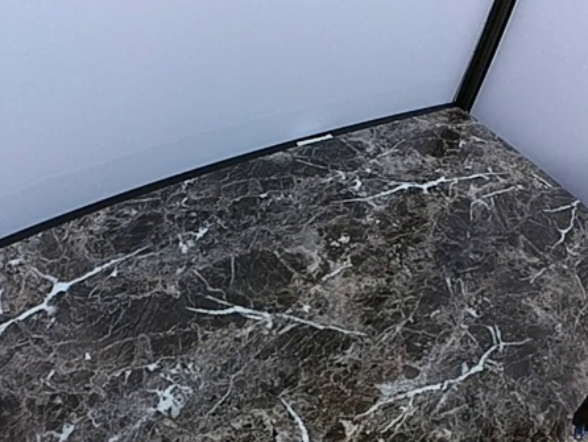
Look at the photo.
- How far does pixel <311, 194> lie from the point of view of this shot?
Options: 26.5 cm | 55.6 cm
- 55.6 cm
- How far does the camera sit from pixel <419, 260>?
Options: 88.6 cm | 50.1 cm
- 50.1 cm
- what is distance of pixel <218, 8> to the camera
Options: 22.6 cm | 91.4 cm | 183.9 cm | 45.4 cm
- 45.4 cm
